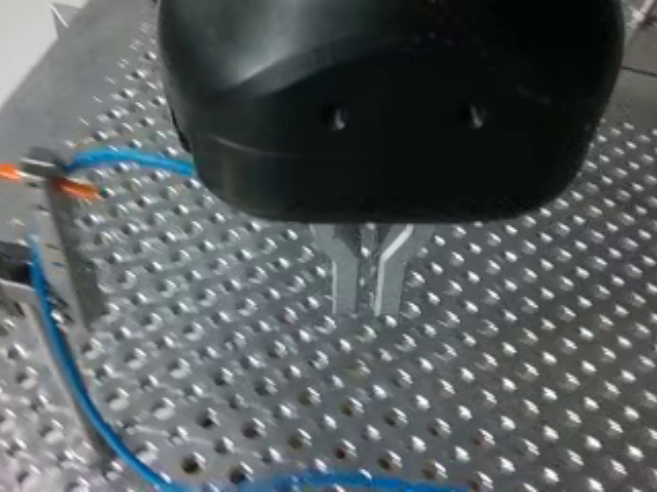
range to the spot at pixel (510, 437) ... 28 cm
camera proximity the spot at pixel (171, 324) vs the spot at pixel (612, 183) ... the spot at pixel (171, 324)
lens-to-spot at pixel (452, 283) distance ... 33 cm
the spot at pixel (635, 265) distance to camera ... 36 cm
